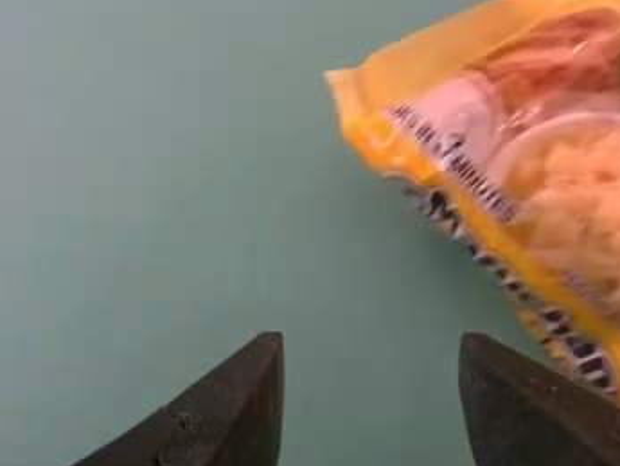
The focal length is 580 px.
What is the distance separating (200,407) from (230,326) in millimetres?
71

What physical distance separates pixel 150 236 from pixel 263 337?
66 mm

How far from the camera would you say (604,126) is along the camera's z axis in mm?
113

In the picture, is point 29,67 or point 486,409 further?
point 29,67

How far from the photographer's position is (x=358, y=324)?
0.14m

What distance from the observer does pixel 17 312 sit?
15.3cm

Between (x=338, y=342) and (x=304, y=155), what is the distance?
0.05 meters

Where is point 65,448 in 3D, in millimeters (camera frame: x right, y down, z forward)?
(-59, 52, 138)

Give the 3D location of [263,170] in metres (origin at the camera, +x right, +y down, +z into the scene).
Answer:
(-0.013, -0.017, 0.160)

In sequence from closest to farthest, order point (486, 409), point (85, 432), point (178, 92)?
point (486, 409) < point (85, 432) < point (178, 92)

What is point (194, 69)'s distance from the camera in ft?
0.58

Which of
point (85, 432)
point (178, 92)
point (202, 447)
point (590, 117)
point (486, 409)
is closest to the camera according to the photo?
point (202, 447)

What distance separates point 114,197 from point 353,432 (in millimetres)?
91

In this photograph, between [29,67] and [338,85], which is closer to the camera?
[338,85]

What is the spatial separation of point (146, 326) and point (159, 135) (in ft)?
0.18

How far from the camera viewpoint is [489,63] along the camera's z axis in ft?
0.40

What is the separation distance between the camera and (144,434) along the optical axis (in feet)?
0.22

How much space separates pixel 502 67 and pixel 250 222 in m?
0.07

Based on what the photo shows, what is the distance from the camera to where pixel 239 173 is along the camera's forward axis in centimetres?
16.1

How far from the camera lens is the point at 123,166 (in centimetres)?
16.6

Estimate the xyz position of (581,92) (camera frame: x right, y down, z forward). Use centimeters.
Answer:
(5.4, -2.8, 11.6)

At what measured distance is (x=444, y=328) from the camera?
0.14 m

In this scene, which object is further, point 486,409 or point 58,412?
point 58,412
